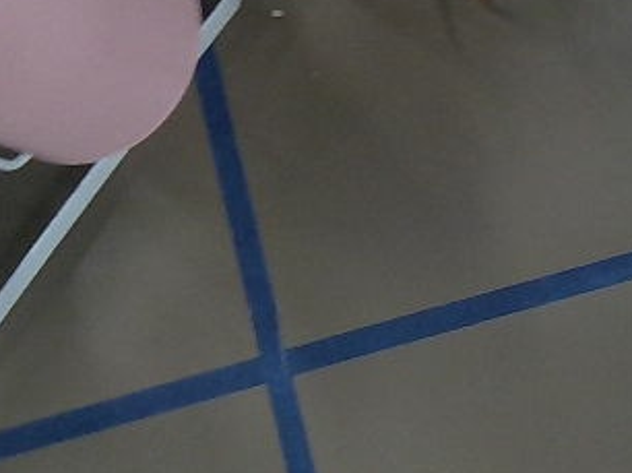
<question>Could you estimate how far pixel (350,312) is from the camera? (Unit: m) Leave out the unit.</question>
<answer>0.347</answer>
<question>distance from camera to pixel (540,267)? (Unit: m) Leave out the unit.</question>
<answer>0.343</answer>
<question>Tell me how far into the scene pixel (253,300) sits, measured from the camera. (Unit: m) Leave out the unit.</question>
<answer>0.351</answer>
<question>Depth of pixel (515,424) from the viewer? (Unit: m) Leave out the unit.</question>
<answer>0.337</answer>
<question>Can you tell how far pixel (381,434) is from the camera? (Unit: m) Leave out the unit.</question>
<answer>0.341</answer>
